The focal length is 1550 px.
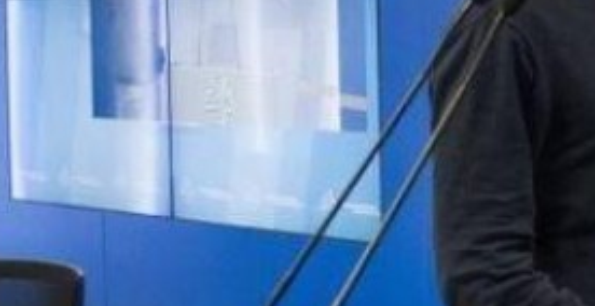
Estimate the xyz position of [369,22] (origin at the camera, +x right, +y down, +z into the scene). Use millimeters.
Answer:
(200, -363, 4329)

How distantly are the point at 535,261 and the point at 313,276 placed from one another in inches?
111

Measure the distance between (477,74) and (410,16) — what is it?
2552mm

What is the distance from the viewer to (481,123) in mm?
1640

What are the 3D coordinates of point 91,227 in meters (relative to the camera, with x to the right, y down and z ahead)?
(-0.70, 0.25, 5.44)

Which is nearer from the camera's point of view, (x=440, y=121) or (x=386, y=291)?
(x=440, y=121)

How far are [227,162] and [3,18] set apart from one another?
1431mm

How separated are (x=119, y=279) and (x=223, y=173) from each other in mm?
655

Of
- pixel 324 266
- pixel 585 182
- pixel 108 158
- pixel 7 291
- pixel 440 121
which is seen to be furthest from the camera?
pixel 108 158

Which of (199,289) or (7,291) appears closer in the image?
(7,291)

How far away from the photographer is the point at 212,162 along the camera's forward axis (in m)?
4.94

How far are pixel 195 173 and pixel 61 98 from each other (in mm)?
829

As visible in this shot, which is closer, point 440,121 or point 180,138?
point 440,121

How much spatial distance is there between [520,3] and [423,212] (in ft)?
8.63

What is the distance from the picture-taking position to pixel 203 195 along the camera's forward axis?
16.4ft

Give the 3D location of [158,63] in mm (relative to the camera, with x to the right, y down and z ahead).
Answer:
(-454, -295, 5167)

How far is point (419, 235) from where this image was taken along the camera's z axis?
413 cm

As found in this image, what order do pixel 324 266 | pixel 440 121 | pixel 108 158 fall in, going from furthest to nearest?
pixel 108 158
pixel 324 266
pixel 440 121

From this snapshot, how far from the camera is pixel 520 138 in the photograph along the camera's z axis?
164 centimetres

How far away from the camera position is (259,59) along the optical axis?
4.73 meters

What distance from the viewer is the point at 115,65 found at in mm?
5355

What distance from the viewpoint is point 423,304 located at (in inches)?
163

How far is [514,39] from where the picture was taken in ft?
5.45
